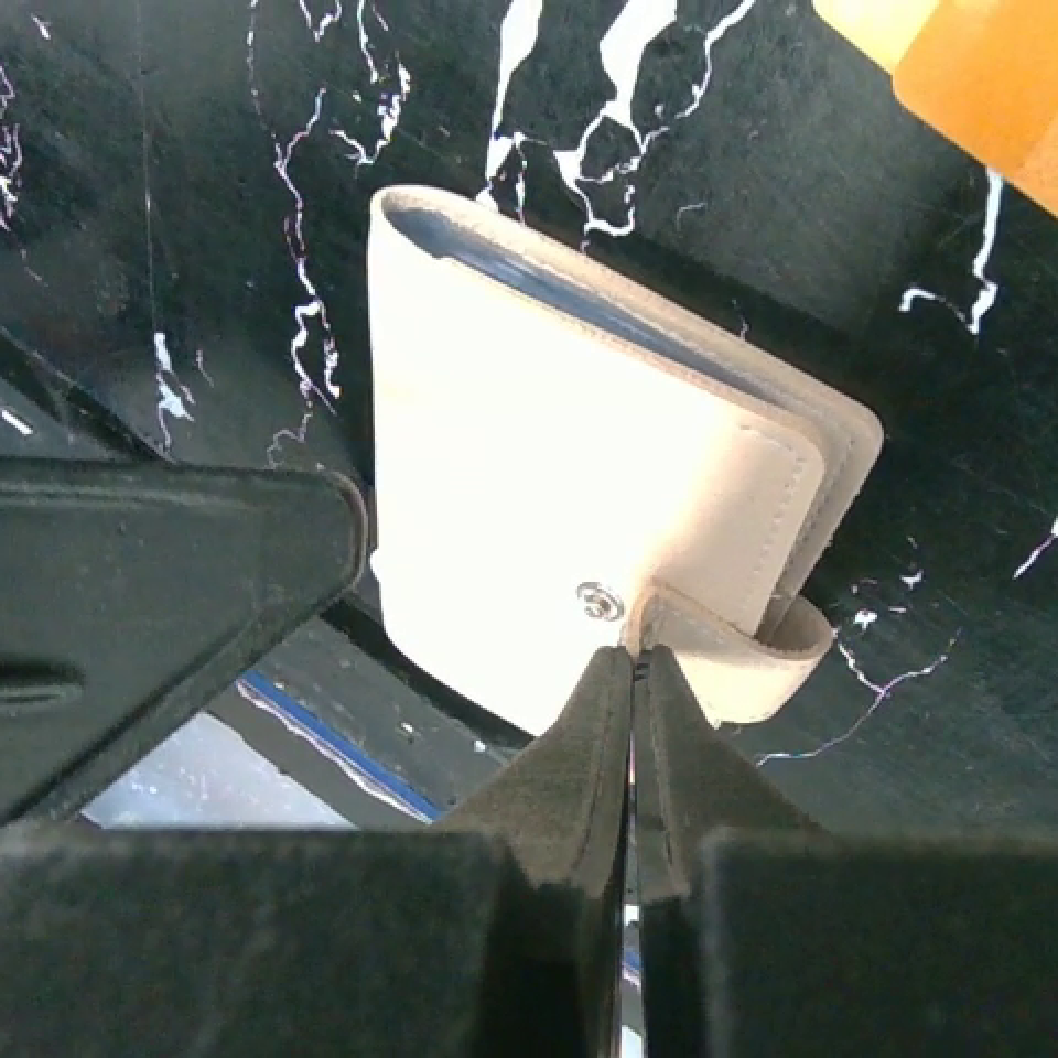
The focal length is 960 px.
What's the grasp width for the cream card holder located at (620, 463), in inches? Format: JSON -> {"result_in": 3.3}
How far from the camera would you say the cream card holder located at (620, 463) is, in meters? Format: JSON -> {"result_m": 0.138}
